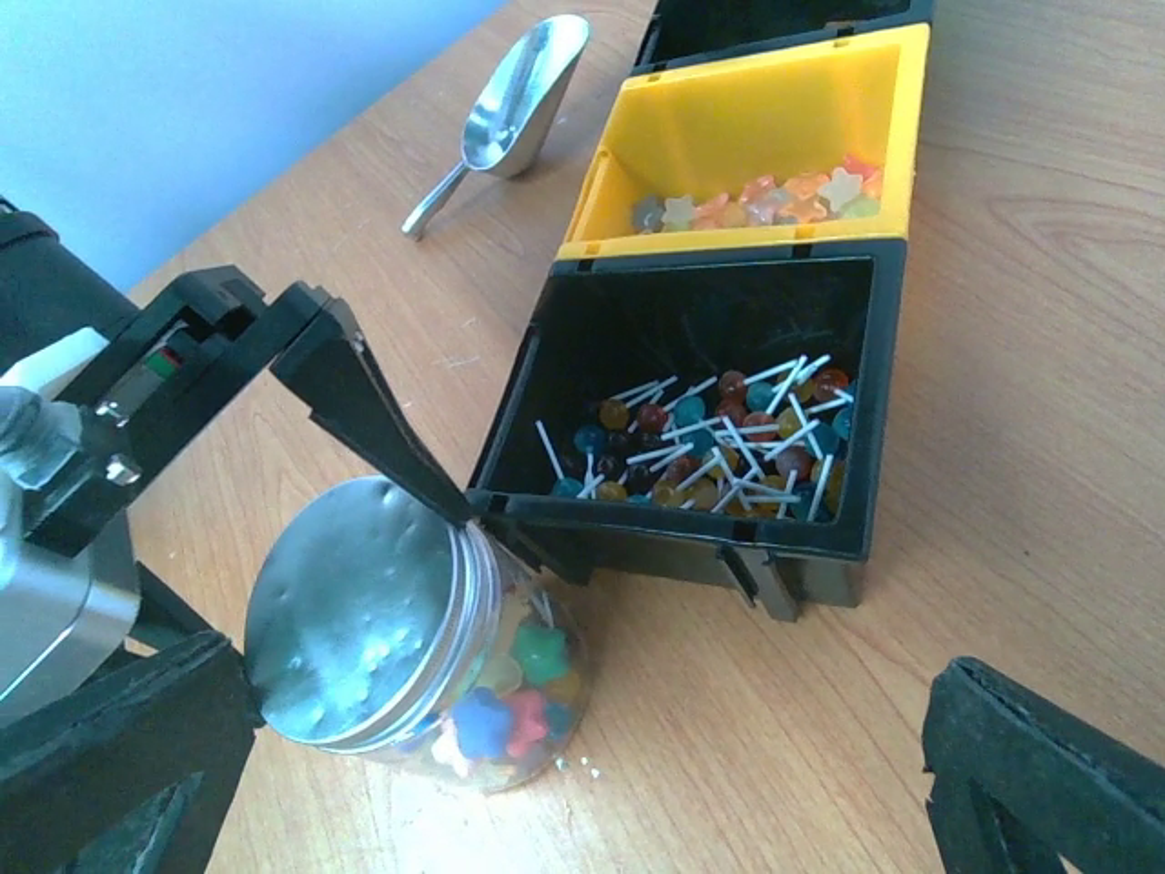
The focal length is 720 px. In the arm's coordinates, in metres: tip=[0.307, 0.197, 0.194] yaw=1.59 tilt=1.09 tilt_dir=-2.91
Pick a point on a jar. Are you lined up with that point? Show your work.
Jar: at (406, 645)
Going straight down, the gripper lands at: (802, 828)
Offset right in the image ≈ -0.087 m
Offset up in the image ≈ 0.039 m
Image right, in the arm's axes = (cos(yaw), sin(yaw)) = (cos(1.59), sin(1.59)) = (-0.019, 1.000)
Image up, in the arm's axes = (-sin(yaw), cos(yaw)) = (-1.000, -0.019)
Move = offset right × image right + offset up × image up = -0.087 × (-0.019, 1.000) + 0.039 × (-1.000, -0.019) = (-0.037, -0.088) m
Target = tip + move = (0.307, 0.197) + (-0.037, -0.088) = (0.270, 0.109) m
Distance to move = √((-0.037)² + (-0.088)²) = 0.095 m
Lined up (within 0.02 m)? 0.095 ≥ 0.02, so no
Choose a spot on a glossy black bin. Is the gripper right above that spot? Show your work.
Glossy black bin: at (621, 323)
Going straight down, the gripper lands at: (802, 828)
Offset right in the image ≈ -0.042 m
Offset up in the image ≈ 0.200 m
Image right, in the arm's axes = (cos(yaw), sin(yaw)) = (cos(1.59), sin(1.59)) = (-0.019, 1.000)
Image up, in the arm's axes = (-sin(yaw), cos(yaw)) = (-1.000, -0.019)
Move = offset right × image right + offset up × image up = -0.042 × (-0.019, 1.000) + 0.200 × (-1.000, -0.019) = (-0.199, -0.046) m
Target = tip + move = (0.307, 0.197) + (-0.199, -0.046) = (0.108, 0.151) m
Distance to move = √((-0.199)² + (-0.046)²) = 0.204 m
Lined up (within 0.02 m)? 0.204 ≥ 0.02, so no
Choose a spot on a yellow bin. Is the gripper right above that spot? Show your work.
Yellow bin: at (705, 128)
Going straight down, the gripper lands at: (802, 828)
Offset right in the image ≈ 0.010 m (measured in the arm's xy plane; from this camera angle, the point appears left of the landing spot)
Offset up in the image ≈ 0.307 m
Image right, in the arm's axes = (cos(yaw), sin(yaw)) = (cos(1.59), sin(1.59)) = (-0.019, 1.000)
Image up, in the arm's axes = (-sin(yaw), cos(yaw)) = (-1.000, -0.019)
Move = offset right × image right + offset up × image up = 0.010 × (-0.019, 1.000) + 0.307 × (-1.000, -0.019) = (-0.307, 0.004) m
Target = tip + move = (0.307, 0.197) + (-0.307, 0.004) = (0.000, 0.201) m
Distance to move = √((-0.307)² + 0.004²) = 0.307 m
Lined up (within 0.02 m)? 0.307 ≥ 0.02, so no
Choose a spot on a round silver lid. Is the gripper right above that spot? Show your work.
Round silver lid: at (350, 599)
Going straight down, the gripper lands at: (802, 828)
Offset right in the image ≈ -0.109 m
Offset up in the image ≈ 0.054 m
Image right, in the arm's axes = (cos(yaw), sin(yaw)) = (cos(1.59), sin(1.59)) = (-0.019, 1.000)
Image up, in the arm's axes = (-sin(yaw), cos(yaw)) = (-1.000, -0.019)
Move = offset right × image right + offset up × image up = -0.109 × (-0.019, 1.000) + 0.054 × (-1.000, -0.019) = (-0.052, -0.110) m
Target = tip + move = (0.307, 0.197) + (-0.052, -0.110) = (0.255, 0.087) m
Distance to move = √((-0.052)² + (-0.110)²) = 0.122 m
Lined up (within 0.02 m)? 0.122 ≥ 0.02, so no
